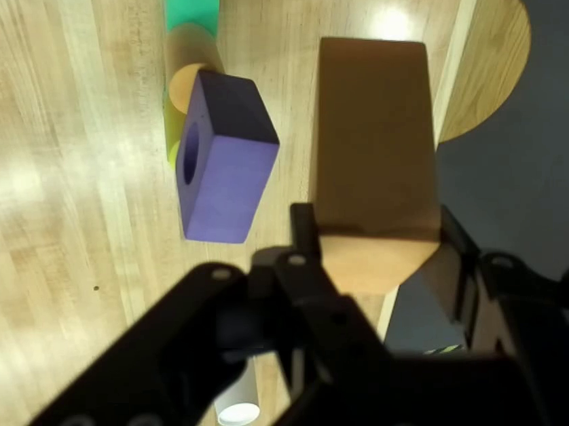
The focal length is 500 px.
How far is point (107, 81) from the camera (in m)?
0.454
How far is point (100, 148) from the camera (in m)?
0.491
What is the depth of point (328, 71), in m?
0.176
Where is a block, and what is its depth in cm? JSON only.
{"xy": [228, 150], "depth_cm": 25.4}
